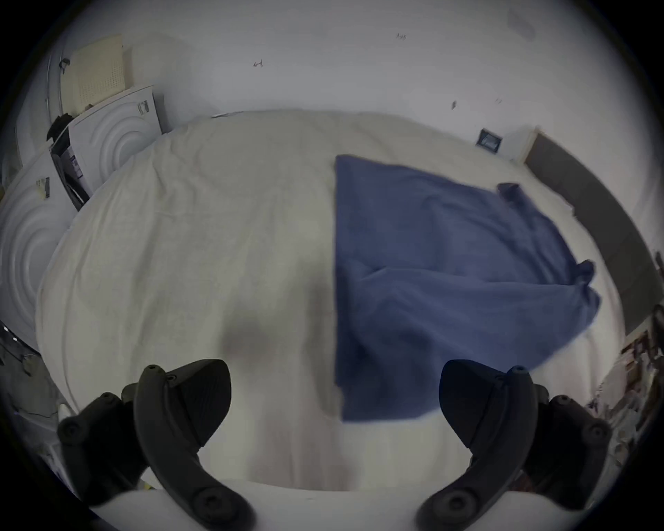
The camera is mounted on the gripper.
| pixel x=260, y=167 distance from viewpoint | 30cm |
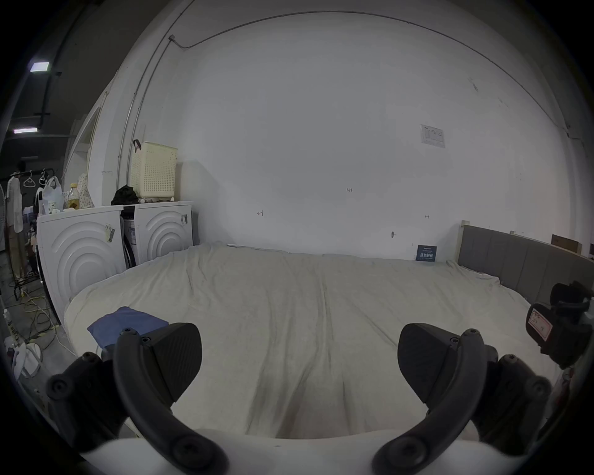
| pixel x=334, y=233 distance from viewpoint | 122cm |
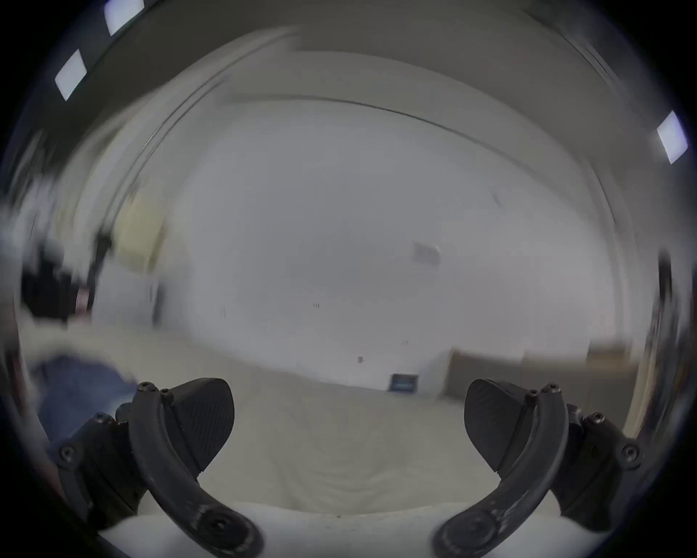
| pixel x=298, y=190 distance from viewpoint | 148cm |
